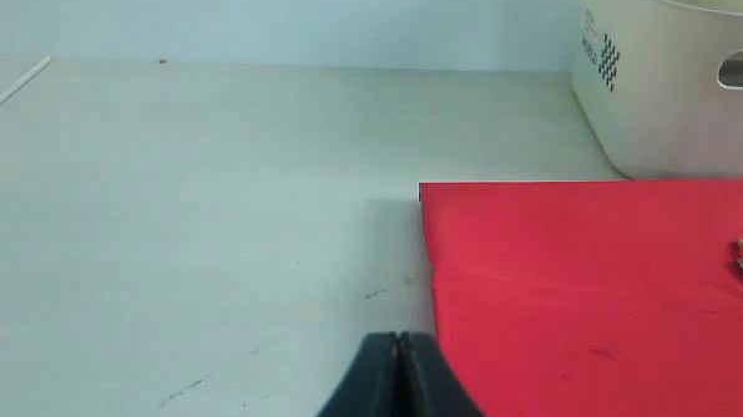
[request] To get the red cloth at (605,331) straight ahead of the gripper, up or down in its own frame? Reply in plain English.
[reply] For pointing at the red cloth at (605,331), the required vertical shift in gripper coordinates is down.
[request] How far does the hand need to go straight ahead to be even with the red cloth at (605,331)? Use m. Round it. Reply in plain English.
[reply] The approach-axis offset between the TCP and the red cloth at (605,331) is 0.20 m.
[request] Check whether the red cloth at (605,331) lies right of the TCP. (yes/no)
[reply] yes
